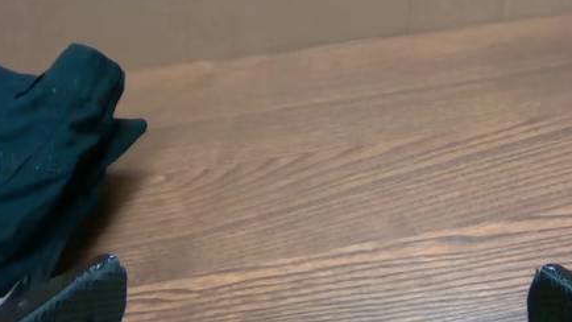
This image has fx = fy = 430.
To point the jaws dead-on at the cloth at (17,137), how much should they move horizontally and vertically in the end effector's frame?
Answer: left: 0.191m and down: 0.047m
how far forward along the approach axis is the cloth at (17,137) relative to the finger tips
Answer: 0.159m
